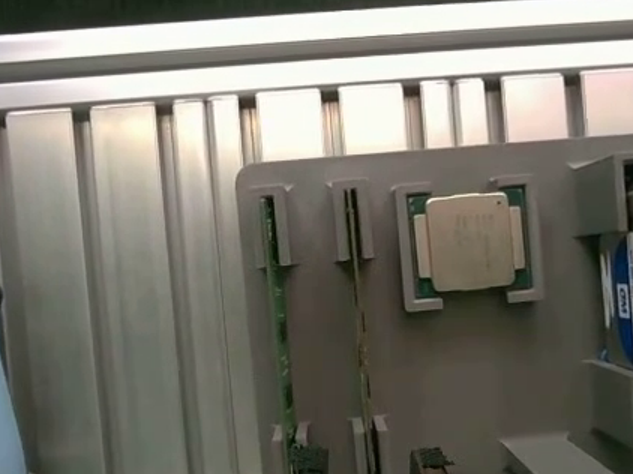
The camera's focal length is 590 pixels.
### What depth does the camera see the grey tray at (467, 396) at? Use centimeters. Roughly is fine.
Approx. 27 cm.

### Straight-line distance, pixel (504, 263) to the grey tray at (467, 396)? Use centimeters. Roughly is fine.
Approx. 7 cm.

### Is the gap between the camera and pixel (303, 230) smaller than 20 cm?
Nope.

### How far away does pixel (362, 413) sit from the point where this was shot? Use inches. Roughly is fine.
Approx. 11 in.

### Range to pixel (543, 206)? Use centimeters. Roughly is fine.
Approx. 28 cm.

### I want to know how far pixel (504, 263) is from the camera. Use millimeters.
Approx. 264 mm.

